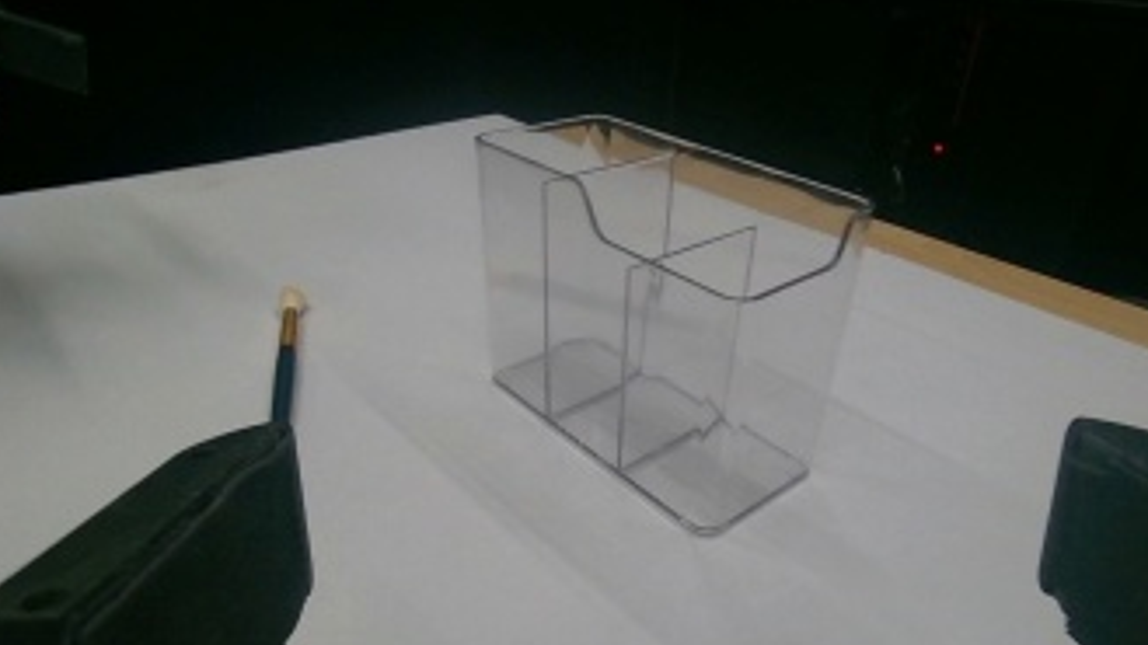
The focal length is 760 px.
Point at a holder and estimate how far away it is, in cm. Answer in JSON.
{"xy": [626, 329], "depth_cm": 23.1}
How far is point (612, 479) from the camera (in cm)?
27.1
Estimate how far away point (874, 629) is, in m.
0.218
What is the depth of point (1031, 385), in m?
0.332
